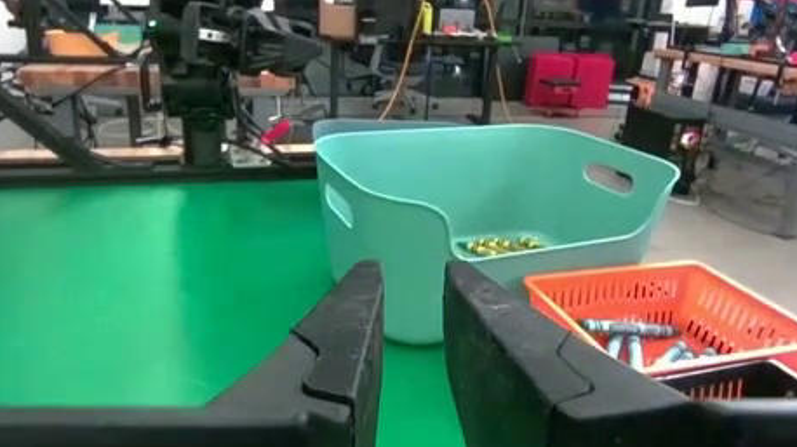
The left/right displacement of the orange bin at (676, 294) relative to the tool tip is 8.7 in right.
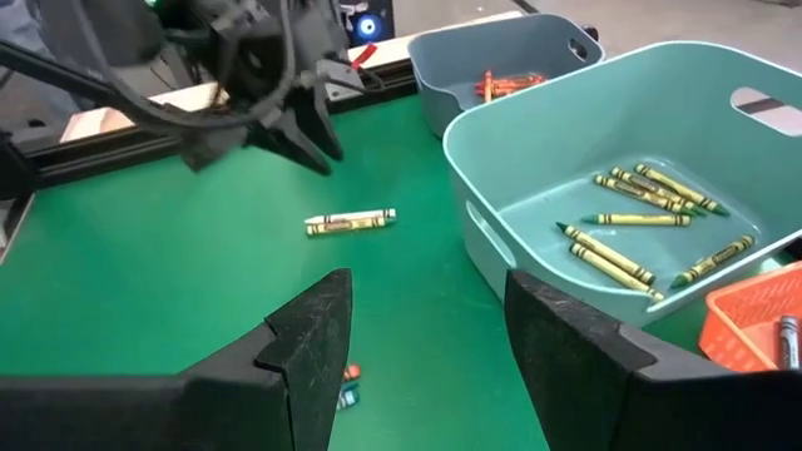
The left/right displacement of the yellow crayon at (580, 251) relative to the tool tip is 5.8 in right.
